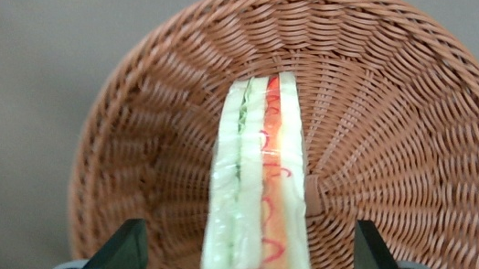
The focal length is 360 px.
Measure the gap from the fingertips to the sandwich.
0.8 in
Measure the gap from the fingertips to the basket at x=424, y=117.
6.6 in
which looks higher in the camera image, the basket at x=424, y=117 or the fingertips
the basket at x=424, y=117
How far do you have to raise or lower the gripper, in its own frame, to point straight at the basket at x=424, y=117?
up: 1.2 in
